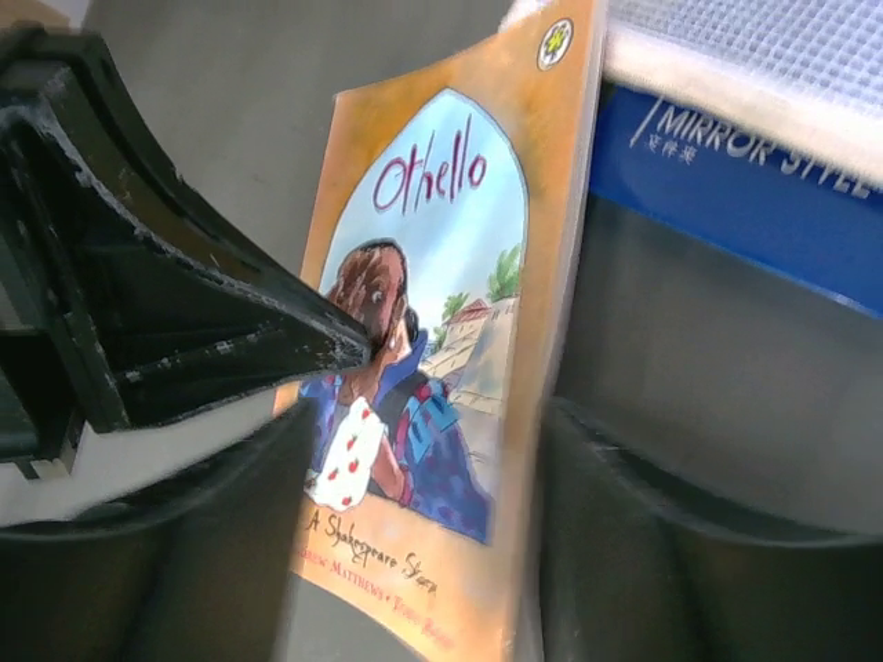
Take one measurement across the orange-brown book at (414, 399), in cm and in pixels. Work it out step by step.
True size ~ 19.6 cm
Edge pixels: (377, 621), (473, 47)
Size in the image = sqrt((473 - 377)**2 + (621 - 47)**2) = 582 px
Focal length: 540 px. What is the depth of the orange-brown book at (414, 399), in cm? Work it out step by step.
Distance = focal length * true size / size in the image = 540 * 19.6 / 582 = 18.2 cm
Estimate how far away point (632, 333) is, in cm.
15.2
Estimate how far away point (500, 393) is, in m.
0.15
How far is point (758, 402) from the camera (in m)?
0.13
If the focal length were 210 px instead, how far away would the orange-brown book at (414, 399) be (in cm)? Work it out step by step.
Distance = focal length * true size / size in the image = 210 * 19.6 / 582 = 7.1 cm
